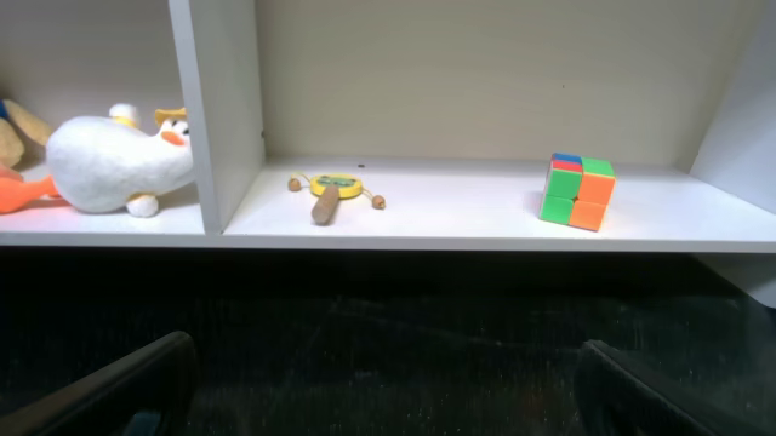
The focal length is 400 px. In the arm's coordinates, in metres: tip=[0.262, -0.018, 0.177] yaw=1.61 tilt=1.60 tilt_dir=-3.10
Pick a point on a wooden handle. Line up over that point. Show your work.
Wooden handle: at (327, 201)
Spot straight below the gripper: below the image
Gap right in the image: about -0.054 m
Gap up in the image: about 0.247 m
Image right, in the arm's axes = (cos(yaw), sin(yaw)) = (cos(1.61), sin(1.61)) = (-0.039, 0.999)
Image up, in the arm's axes = (-sin(yaw), cos(yaw)) = (-0.999, -0.039)
Move = gap right * image right + gap up * image up = -0.054 * (-0.039, 0.999) + 0.247 * (-0.999, -0.039) = (-0.245, -0.064) m
Target = tip + move = (0.262, -0.018) + (-0.245, -0.064) = (0.017, -0.082) m
Distance to move = sqrt((-0.245)^2 + (-0.064)^2) = 0.253 m
Lined up before the move (within 0.02 m)? 0.253 >= 0.02, so no
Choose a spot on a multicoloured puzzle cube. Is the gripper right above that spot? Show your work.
Multicoloured puzzle cube: at (580, 176)
Spot straight below the gripper: below the image
Gap right in the image: about 0.162 m
Gap up in the image: about 0.245 m
Image right, in the arm's axes = (cos(yaw), sin(yaw)) = (cos(1.61), sin(1.61)) = (-0.039, 0.999)
Image up, in the arm's axes = (-sin(yaw), cos(yaw)) = (-0.999, -0.039)
Move = gap right * image right + gap up * image up = 0.162 * (-0.039, 0.999) + 0.245 * (-0.999, -0.039) = (-0.251, 0.152) m
Target = tip + move = (0.262, -0.018) + (-0.251, 0.152) = (0.011, 0.134) m
Distance to move = sqrt((-0.251)^2 + 0.152^2) = 0.293 m
Lined up (within 0.02 m)? 0.293 >= 0.02, so no
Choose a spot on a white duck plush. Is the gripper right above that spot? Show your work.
White duck plush: at (117, 167)
Spot straight below the gripper: below the image
Gap right in the image: about -0.208 m
Gap up in the image: about 0.208 m
Image right, in the arm's axes = (cos(yaw), sin(yaw)) = (cos(1.61), sin(1.61)) = (-0.039, 0.999)
Image up, in the arm's axes = (-sin(yaw), cos(yaw)) = (-0.999, -0.039)
Move = gap right * image right + gap up * image up = -0.208 * (-0.039, 0.999) + 0.208 * (-0.999, -0.039) = (-0.200, -0.216) m
Target = tip + move = (0.262, -0.018) + (-0.200, -0.216) = (0.062, -0.234) m
Distance to move = sqrt((-0.200)^2 + (-0.216)^2) = 0.294 m
Lined up (within 0.02 m)? 0.294 >= 0.02, so no
